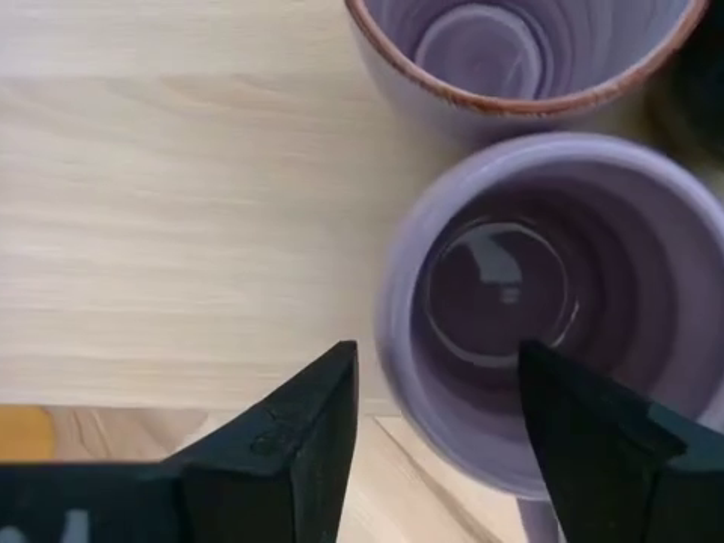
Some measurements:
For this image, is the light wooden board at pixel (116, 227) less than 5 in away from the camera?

no

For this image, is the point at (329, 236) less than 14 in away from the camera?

yes

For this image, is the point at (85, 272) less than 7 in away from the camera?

no

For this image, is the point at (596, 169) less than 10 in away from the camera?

yes

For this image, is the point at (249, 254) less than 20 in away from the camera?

yes

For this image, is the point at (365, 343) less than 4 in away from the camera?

no

